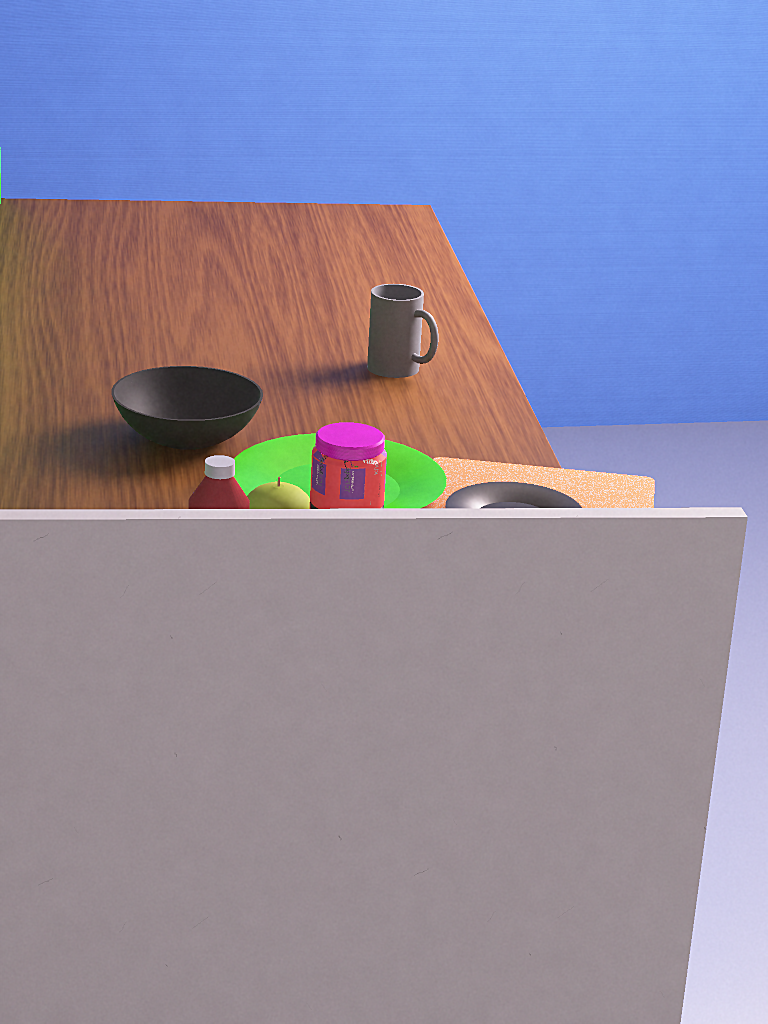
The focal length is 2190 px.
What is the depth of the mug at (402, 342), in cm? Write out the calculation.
Real size ≈ 12.2 cm
Edges: (401, 377), (406, 285)
Size in the image = sqrt((406 - 401)^2 + (377 - 285)^2) = 92 px
Distance from the camera = focal length * real size / size in the image = 2190 * 12.2 / 92 = 290.4 cm
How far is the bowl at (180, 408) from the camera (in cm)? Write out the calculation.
Real size ≈ 16.2 cm
Edges: (117, 408), (257, 408)
Size in the image = 257 - 117 = 140 px
Distance from the camera = focal length * real size / size in the image = 2190 * 16.2 / 140 = 253.4 cm
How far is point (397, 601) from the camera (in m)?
1.880
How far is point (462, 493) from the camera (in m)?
2.453
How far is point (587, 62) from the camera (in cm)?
473.2
